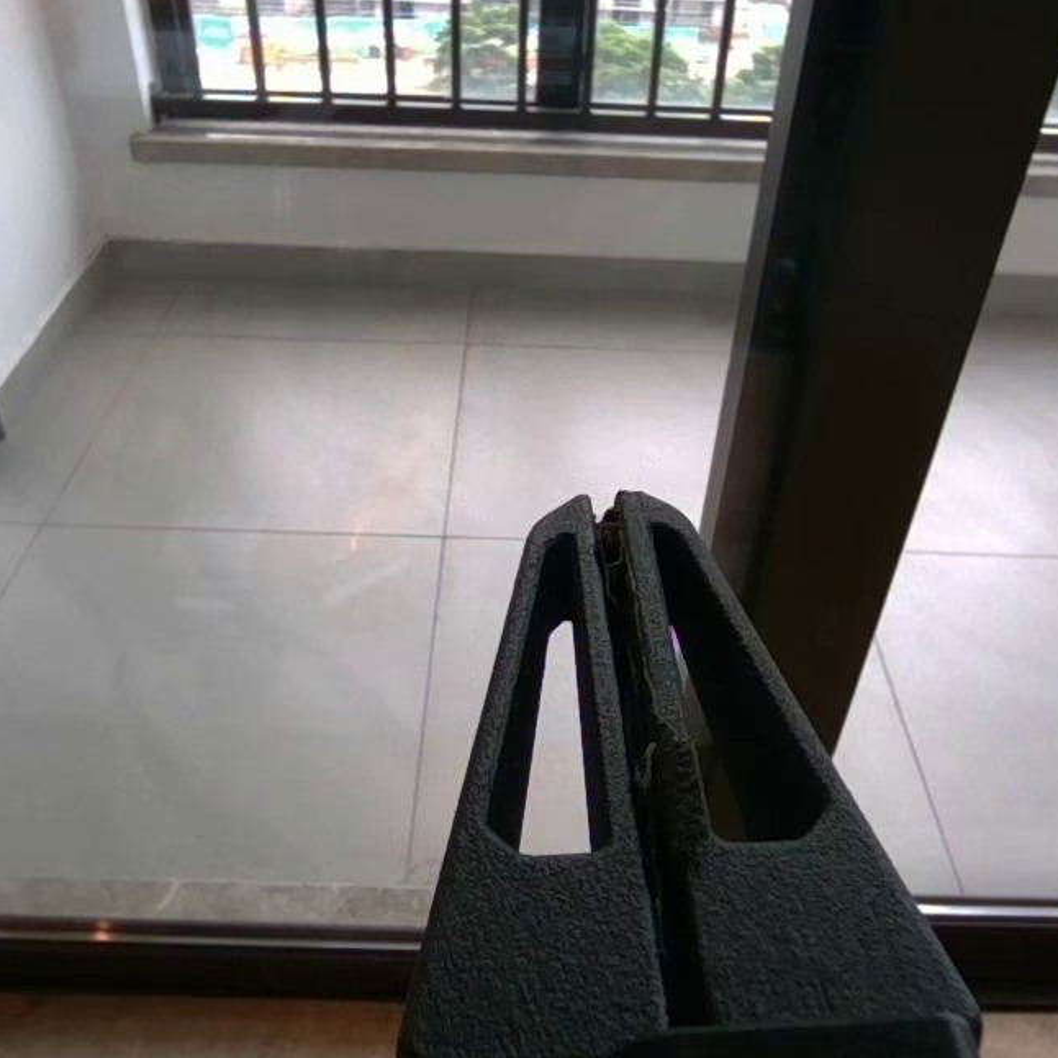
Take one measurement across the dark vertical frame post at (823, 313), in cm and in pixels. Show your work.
True size ≈ 12.2 cm
Opposite edges: (745, 288), (963, 359)
Apparent size = √((963 - 745)² + (359 - 288)²) = 229 px
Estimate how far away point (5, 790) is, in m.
1.22
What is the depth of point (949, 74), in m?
0.48
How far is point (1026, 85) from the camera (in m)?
0.48
